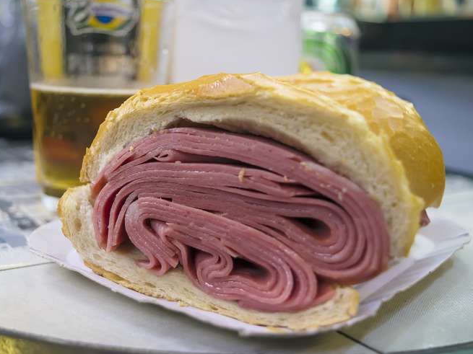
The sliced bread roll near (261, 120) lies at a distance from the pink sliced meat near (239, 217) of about 3.6 cm.
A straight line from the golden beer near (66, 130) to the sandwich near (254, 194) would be 15.4 cm long.
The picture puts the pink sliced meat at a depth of 31.7 cm.
